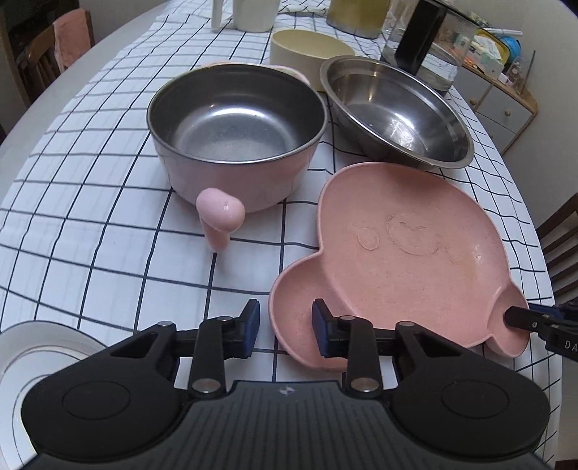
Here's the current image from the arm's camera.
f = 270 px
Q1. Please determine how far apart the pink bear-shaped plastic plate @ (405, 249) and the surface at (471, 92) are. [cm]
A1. It's about 82.5 cm.

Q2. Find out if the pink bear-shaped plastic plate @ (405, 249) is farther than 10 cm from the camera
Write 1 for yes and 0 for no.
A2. 1

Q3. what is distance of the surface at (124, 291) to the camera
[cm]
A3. It's roughly 16.1 cm from the lens.

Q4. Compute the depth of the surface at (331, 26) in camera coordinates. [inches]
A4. Its depth is about 19.3 in.

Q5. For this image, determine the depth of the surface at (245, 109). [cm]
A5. Roughly 21.0 cm from the viewpoint.

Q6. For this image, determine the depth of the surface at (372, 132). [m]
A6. Its depth is about 0.197 m.

